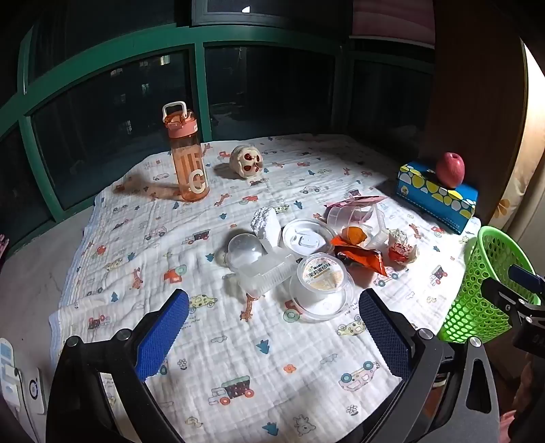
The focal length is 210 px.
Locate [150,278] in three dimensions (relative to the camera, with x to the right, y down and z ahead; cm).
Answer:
(-20.9, 8.1, 31.1)

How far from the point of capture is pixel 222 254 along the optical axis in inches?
13.96

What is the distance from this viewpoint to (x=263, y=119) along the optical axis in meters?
0.711

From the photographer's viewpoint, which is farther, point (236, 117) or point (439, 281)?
point (236, 117)

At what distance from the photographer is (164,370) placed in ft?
0.652

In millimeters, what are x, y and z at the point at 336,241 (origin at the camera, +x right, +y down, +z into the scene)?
(107, 16, 341)

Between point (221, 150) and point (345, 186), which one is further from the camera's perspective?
point (221, 150)

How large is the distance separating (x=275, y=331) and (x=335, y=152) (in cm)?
66.8

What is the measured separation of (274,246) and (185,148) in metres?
0.283

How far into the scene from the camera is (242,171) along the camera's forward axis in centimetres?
53.2

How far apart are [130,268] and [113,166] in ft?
1.450

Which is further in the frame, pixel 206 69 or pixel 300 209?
pixel 206 69

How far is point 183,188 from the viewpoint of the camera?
457 millimetres

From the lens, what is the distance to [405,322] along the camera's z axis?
7.2 centimetres

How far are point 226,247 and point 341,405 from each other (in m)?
0.307

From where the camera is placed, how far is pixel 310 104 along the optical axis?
2.504ft

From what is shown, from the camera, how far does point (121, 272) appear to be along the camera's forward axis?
1.029 feet

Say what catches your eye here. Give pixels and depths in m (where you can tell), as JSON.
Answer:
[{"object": "round white lid", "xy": [306, 236], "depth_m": 0.374}, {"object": "orange wrapper", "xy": [362, 256], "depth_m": 0.301}, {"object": "crumpled paper ball", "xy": [402, 246], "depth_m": 0.295}, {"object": "green basket", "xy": [477, 296]}, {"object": "foam chunk", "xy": [267, 222], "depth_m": 0.324}, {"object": "clear dome", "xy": [244, 248]}]
